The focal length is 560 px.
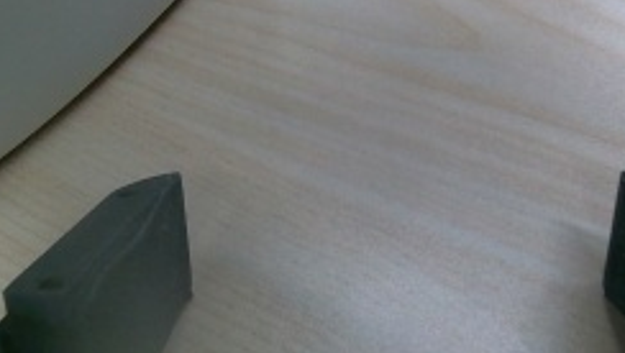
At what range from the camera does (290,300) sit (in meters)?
0.112

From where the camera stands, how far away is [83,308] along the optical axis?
64 millimetres

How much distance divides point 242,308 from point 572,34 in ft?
0.339

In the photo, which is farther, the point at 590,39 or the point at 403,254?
the point at 590,39

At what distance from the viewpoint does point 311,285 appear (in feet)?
0.369

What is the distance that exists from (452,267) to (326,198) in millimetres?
30

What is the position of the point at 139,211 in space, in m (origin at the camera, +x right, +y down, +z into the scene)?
(-0.025, 0.005, 0.082)

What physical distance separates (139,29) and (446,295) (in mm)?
99

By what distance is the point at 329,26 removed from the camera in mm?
142

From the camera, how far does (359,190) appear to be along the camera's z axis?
0.396 feet

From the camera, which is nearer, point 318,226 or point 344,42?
point 318,226

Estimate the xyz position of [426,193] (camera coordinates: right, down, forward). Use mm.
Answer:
(25, 4, 119)

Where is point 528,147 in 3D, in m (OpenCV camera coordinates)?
(0.049, -0.007, 0.122)

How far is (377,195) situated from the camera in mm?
120

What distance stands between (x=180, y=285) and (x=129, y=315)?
0.030m

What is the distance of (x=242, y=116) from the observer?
5.20 inches

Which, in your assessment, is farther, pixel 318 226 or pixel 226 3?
pixel 226 3

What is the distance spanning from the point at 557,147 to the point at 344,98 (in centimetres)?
5.0

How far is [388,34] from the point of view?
0.457 ft

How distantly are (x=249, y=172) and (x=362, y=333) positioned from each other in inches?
1.70

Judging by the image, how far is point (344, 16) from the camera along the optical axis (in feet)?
0.470
